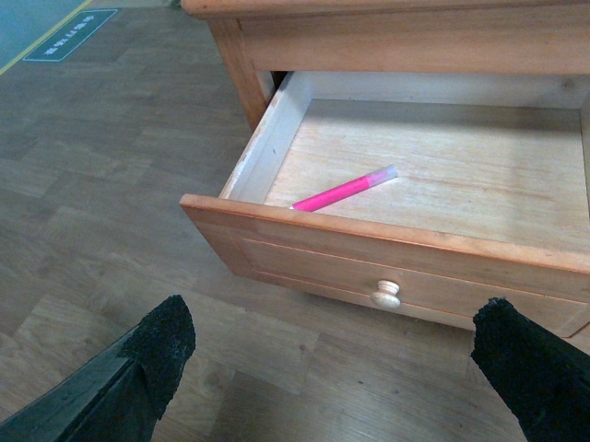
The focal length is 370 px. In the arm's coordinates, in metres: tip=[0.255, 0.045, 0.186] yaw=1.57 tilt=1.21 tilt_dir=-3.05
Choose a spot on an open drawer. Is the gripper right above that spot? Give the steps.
Open drawer: pixel (304, 239)
Where the gripper would land: below the image
Offset right in the image ≈ -0.036 m
Offset up in the image ≈ 0.135 m
Image right, in the arm's axes = (cos(yaw), sin(yaw)) = (cos(1.57), sin(1.57)) = (0.001, 1.000)
Image up, in the arm's axes = (-sin(yaw), cos(yaw)) = (-1.000, 0.001)
Move = offset right × image right + offset up × image up = -0.036 × (0.001, 1.000) + 0.135 × (-1.000, 0.001) = (-0.135, -0.036) m
New position = tip + move = (0.255, 0.045) + (-0.135, -0.036) = (0.120, 0.009) m
Length of the move = √((-0.135)² + (-0.036)²) = 0.140 m
Lined up (within 0.02 m)? 0.140 ≥ 0.02, so no
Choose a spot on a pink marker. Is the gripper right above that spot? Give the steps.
Pink marker: pixel (344, 191)
Where the gripper would land: below the image
Offset right in the image ≈ -0.004 m
Offset up in the image ≈ 0.250 m
Image right, in the arm's axes = (cos(yaw), sin(yaw)) = (cos(1.57), sin(1.57)) = (0.001, 1.000)
Image up, in the arm's axes = (-sin(yaw), cos(yaw)) = (-1.000, 0.001)
Move = offset right × image right + offset up × image up = -0.004 × (0.001, 1.000) + 0.250 × (-1.000, 0.001) = (-0.250, -0.004) m
New position = tip + move = (0.255, 0.045) + (-0.250, -0.004) = (0.005, 0.041) m
Length of the move = √((-0.250)² + (-0.004)²) = 0.250 m
Lined up (within 0.02 m)? 0.250 ≥ 0.02, so no
